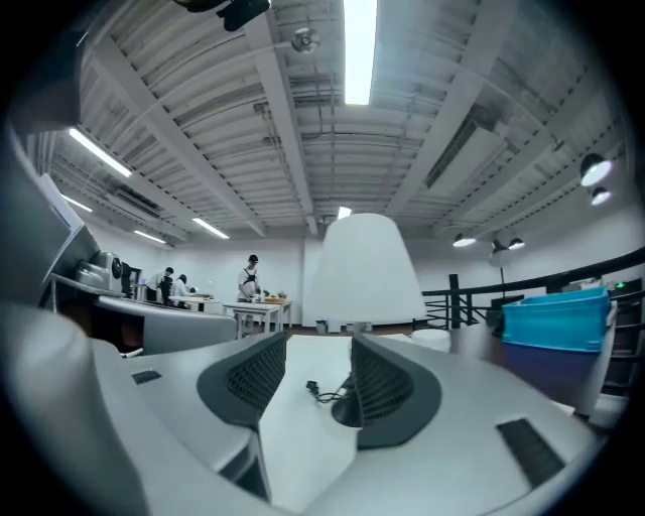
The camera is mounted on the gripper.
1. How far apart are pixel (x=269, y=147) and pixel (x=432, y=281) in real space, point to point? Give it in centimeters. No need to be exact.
507 cm
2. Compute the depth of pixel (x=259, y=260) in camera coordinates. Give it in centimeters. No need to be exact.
432 cm
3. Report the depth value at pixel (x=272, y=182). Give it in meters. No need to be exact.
2.64 m
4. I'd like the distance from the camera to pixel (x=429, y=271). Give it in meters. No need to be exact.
3.97 m
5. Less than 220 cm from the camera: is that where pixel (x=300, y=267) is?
no
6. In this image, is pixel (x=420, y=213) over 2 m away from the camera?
yes
